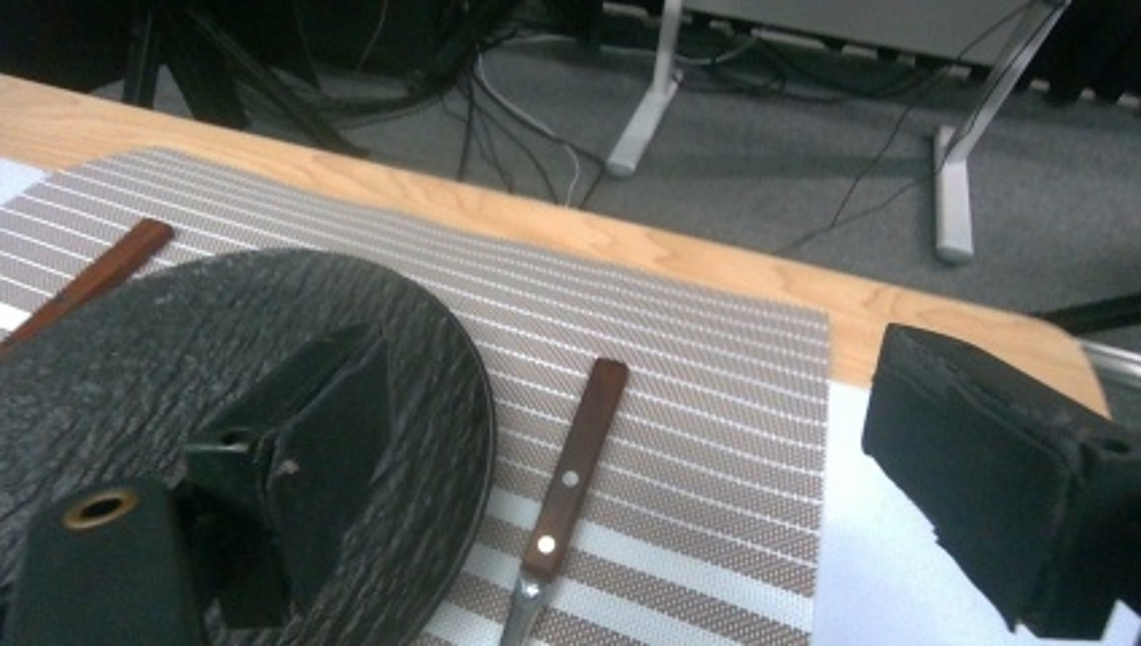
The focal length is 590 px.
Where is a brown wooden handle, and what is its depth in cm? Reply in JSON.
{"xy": [544, 553], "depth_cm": 21.0}
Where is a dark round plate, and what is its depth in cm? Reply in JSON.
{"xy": [117, 383], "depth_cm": 24.1}
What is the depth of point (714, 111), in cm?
158.6
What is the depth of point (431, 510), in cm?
20.9
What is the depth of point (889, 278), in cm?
121.8
